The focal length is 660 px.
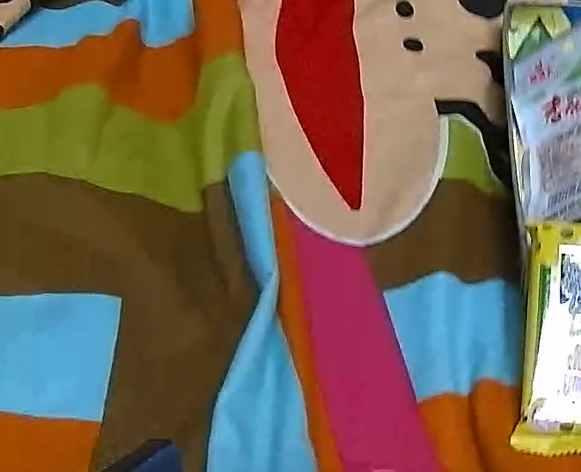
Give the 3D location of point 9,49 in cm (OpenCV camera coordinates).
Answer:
(-20.4, -13.4, 42.4)

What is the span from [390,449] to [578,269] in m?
0.12

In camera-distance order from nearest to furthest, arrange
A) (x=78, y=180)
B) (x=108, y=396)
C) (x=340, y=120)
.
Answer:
(x=108, y=396), (x=78, y=180), (x=340, y=120)

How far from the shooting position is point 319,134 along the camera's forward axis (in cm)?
38.1

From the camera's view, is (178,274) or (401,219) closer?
(178,274)

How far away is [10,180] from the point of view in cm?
31.1

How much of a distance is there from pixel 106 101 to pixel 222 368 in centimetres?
18.9

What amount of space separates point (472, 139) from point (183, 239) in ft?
0.58

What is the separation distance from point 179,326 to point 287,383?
0.06 metres

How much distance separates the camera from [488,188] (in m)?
0.35

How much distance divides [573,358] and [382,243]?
11.7 cm

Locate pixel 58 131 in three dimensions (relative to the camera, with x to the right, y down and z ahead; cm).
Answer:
(-12.8, -5.8, 34.0)

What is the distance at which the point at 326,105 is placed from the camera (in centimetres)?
39.4

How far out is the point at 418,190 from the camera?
0.35m

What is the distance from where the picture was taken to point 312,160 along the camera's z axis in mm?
370

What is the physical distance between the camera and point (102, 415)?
231mm

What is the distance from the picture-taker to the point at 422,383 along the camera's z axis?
27.6cm

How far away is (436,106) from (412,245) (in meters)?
0.11

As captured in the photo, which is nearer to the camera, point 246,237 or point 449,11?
point 246,237

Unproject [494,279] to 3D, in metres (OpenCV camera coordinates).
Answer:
(0.101, 0.021, 0.313)

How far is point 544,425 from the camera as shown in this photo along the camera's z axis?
0.25 metres

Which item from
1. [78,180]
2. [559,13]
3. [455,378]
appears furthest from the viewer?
[559,13]

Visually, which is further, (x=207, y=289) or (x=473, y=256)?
(x=473, y=256)
